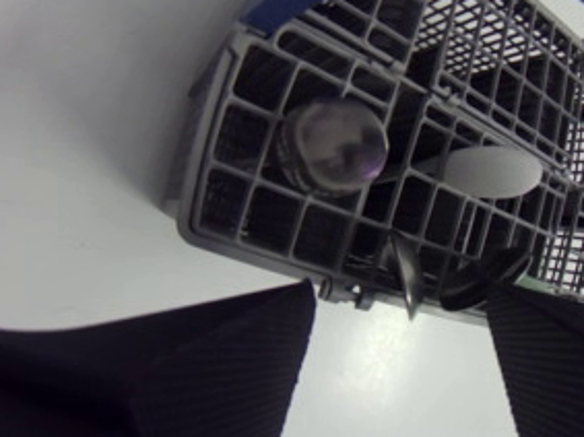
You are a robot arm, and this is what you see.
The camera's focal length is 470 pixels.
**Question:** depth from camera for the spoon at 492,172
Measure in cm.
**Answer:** 14.1 cm.

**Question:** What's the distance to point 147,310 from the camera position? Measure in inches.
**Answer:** Somewhere near 9.5 in.

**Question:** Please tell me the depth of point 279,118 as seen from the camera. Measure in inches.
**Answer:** It's roughly 5.3 in from the lens.

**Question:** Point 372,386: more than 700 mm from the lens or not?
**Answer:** no

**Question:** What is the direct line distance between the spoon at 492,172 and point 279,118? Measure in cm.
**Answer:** 7.0 cm or so.

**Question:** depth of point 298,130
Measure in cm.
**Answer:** Close to 12.9 cm.

